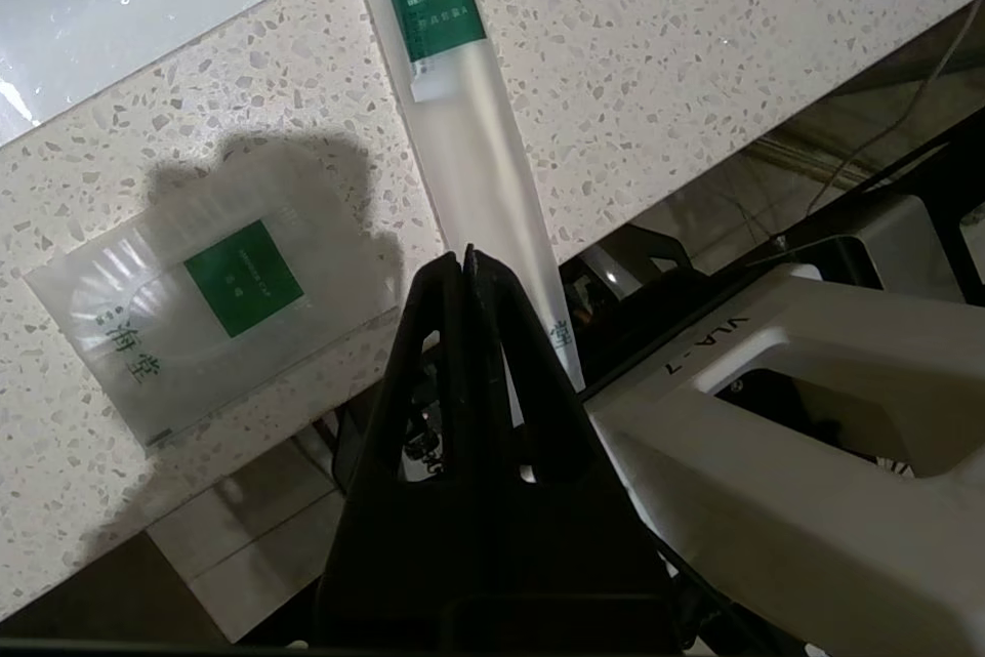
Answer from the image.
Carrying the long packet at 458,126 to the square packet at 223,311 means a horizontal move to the left in the frame.
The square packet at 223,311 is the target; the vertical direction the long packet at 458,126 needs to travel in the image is down.
